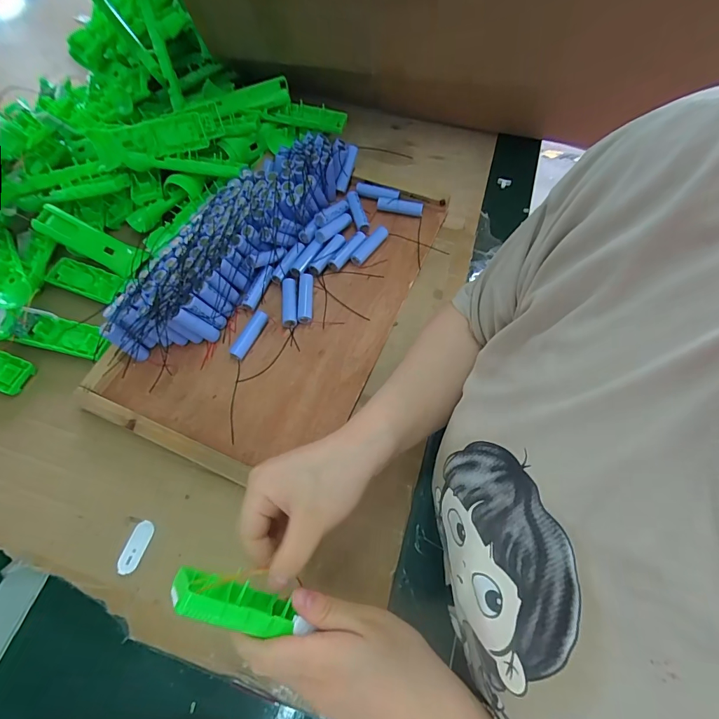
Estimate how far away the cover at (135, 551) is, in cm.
41.2
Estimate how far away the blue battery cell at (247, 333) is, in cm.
50.6
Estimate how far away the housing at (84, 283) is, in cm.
55.1
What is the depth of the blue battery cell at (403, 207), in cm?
60.1
